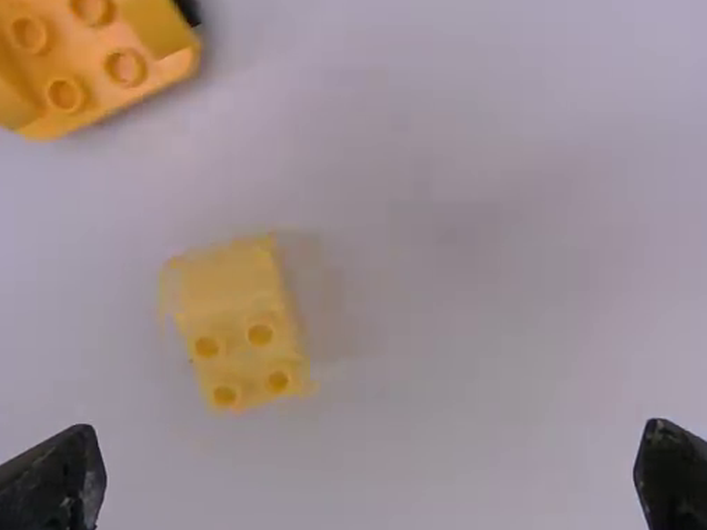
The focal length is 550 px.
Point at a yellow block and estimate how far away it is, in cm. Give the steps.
Location: (242, 332)
Opposite edges: (211, 248), (256, 405)
Span in pixels = sqrt((256 - 211)^2 + (405 - 248)^2) = 163 px
Actual span ≈ 5.0 cm
Distance = focal length * actual span / span in pixels = 550 * 5.0 / 163 = 16.9 cm
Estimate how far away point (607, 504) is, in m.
0.213
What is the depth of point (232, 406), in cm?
16.0
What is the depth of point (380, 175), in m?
0.171
